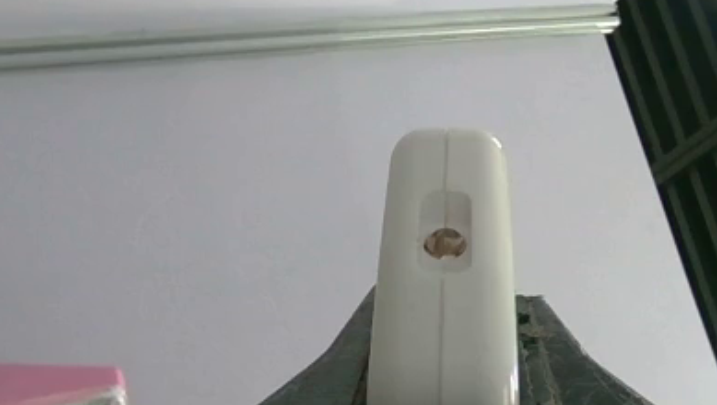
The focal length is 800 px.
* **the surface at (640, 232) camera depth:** 1053 mm.
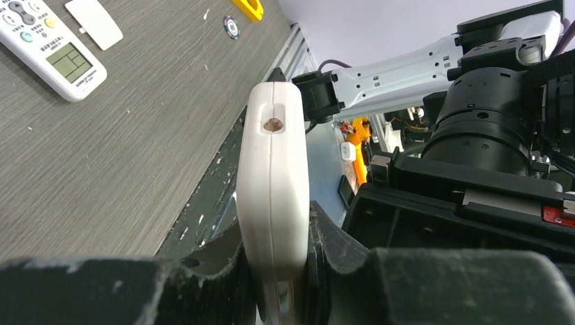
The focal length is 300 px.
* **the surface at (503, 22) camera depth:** 394 mm.
